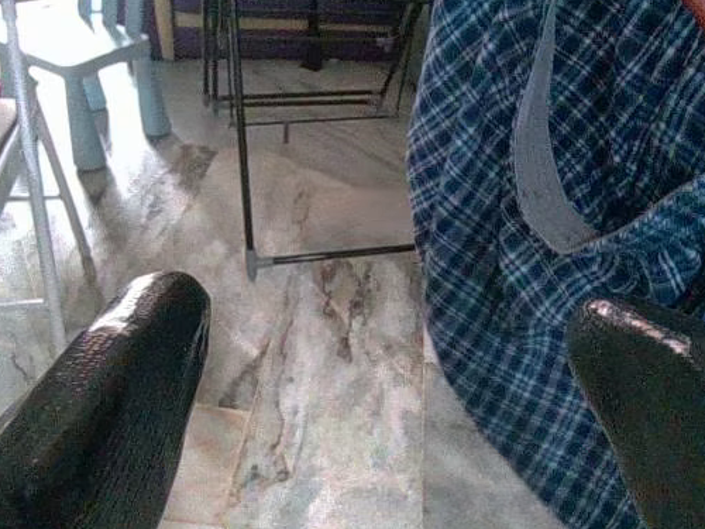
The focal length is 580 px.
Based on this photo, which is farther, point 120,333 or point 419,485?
point 419,485

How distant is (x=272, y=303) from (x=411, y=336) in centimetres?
29.6

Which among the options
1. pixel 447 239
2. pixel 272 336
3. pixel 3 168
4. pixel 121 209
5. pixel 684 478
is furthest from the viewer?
pixel 121 209

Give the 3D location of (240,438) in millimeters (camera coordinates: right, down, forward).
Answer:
(-187, 290, 962)

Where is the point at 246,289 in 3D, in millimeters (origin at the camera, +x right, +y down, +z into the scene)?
(-226, 54, 1234)

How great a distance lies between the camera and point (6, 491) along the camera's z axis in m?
0.056

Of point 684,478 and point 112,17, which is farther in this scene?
point 112,17

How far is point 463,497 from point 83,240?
91.7cm

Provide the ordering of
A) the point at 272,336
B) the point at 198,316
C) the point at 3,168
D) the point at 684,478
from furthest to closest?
the point at 272,336 → the point at 3,168 → the point at 198,316 → the point at 684,478

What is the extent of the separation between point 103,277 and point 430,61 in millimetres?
1056

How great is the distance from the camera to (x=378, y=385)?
107.6cm

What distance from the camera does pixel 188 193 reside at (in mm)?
1476

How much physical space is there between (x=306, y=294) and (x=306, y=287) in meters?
0.025

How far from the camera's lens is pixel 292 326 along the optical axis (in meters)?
1.165

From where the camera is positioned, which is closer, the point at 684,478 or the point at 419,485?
the point at 684,478

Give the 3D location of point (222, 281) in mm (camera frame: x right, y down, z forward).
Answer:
(-280, 36, 1245)

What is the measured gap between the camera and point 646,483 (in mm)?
80

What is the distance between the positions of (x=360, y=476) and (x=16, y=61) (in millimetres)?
830

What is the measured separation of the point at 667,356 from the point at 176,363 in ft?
0.225

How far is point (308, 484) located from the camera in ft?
2.996

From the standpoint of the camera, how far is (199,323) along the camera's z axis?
0.095 metres

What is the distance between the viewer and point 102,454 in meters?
0.062

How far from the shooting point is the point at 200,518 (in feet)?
2.810
